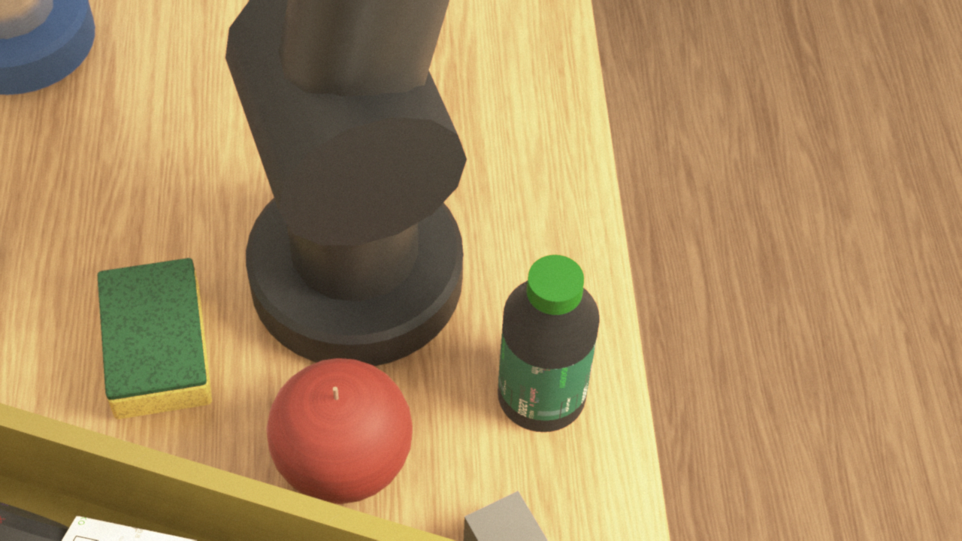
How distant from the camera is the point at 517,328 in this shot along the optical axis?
2.594 ft

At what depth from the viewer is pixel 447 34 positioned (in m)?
1.03

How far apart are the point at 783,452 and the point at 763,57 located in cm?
56.3

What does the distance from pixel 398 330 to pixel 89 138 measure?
0.27 metres

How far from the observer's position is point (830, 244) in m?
1.71

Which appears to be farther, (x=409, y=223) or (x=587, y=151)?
(x=587, y=151)

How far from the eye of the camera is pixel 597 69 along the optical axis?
3.347 feet

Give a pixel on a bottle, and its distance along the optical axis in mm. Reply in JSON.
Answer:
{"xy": [547, 346], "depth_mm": 786}

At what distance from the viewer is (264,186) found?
0.96 meters

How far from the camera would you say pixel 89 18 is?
3.296 feet

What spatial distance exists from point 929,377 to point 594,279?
81.4 centimetres

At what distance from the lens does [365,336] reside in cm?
85.4

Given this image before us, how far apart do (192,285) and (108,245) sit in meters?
0.09

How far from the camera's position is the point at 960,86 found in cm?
184.8

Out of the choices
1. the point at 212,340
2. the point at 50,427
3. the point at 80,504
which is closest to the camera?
the point at 50,427

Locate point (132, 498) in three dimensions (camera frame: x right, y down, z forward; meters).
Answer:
(-0.190, 0.124, 0.798)

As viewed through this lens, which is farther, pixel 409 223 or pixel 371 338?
pixel 371 338

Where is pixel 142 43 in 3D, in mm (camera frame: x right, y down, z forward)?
(-237, -159, 1023)
